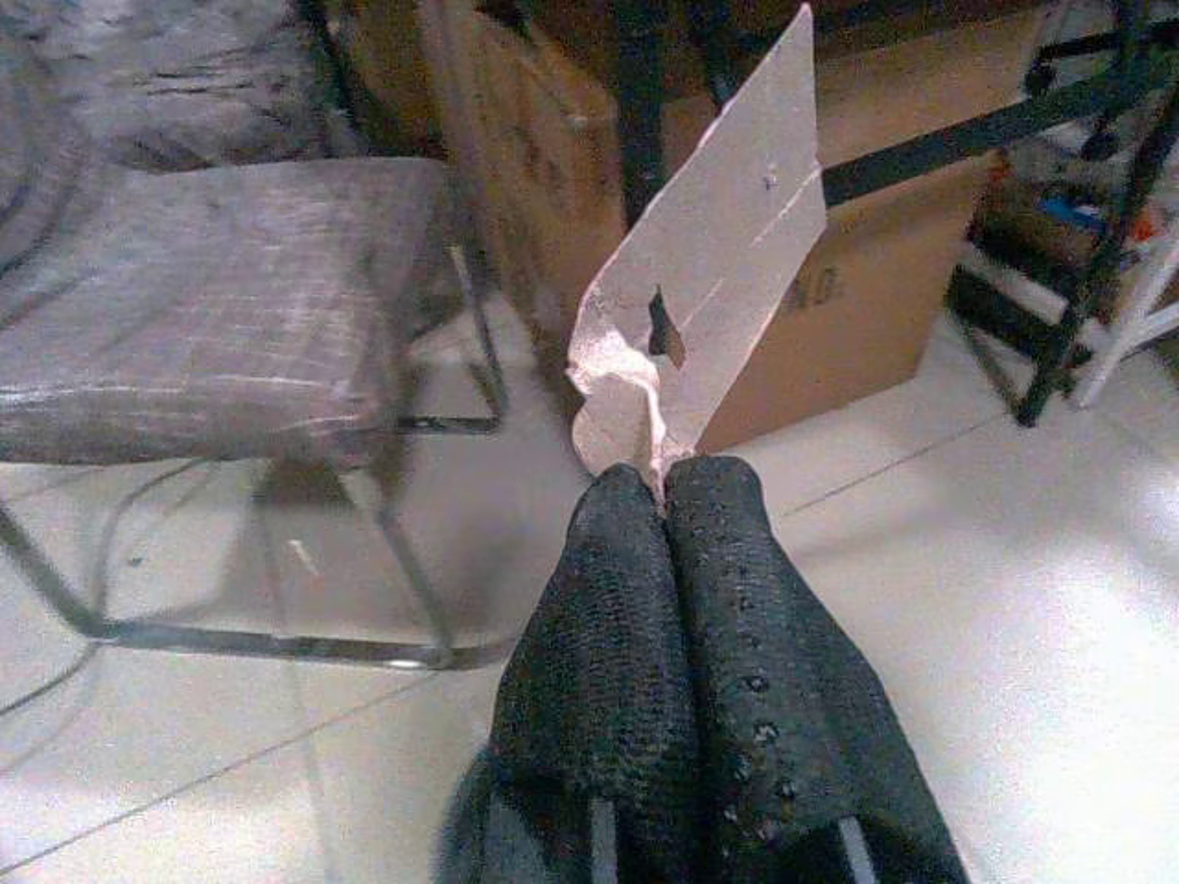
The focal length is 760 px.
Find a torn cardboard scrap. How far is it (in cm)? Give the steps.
Pixel: (682, 302)
Endpoints: (584, 463), (813, 81)
Size in the image = √((813 - 584)² + (463 - 81)²) = 445 px
Physical size ≈ 7.4 cm
Distance = focal length · physical size / size in the image = 760 · 7.4 / 445 = 12.6 cm
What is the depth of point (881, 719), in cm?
6.0
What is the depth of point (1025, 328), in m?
1.022
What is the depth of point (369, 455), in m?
0.559
